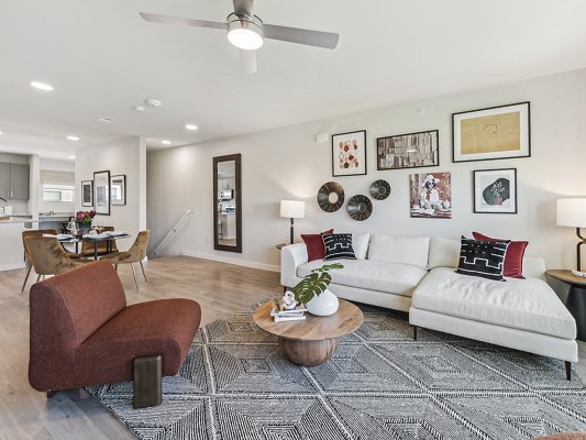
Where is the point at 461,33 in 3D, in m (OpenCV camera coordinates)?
(1.35, -1.49, 2.22)

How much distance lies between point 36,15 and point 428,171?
3.98 meters

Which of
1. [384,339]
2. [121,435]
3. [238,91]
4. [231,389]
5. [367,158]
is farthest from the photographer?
[367,158]

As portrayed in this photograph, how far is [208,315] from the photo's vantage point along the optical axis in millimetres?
3140

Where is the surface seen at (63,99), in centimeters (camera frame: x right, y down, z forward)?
(-294, -154, 381)

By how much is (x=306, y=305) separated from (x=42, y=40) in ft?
10.00

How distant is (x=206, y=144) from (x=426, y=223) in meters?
4.71

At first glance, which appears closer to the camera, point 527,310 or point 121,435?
point 121,435

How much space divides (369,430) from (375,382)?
43cm

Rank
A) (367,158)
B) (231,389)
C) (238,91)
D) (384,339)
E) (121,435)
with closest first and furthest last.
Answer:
(121,435)
(231,389)
(384,339)
(238,91)
(367,158)

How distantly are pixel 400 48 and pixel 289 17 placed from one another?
1.04 metres

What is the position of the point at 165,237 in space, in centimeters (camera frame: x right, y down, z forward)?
(-307, 41, 706)

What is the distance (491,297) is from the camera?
7.11 feet

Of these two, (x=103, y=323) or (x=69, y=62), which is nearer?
(x=103, y=323)

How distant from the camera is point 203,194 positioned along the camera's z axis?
20.6 feet

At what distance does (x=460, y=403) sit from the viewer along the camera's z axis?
1.68 m

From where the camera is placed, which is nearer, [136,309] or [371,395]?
[371,395]

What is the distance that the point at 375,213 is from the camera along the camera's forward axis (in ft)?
13.3

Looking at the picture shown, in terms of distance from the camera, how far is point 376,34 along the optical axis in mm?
2262

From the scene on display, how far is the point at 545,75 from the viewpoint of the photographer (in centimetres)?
288

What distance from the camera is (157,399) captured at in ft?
5.63

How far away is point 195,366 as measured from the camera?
2148 mm

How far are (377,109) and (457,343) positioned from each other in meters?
3.12
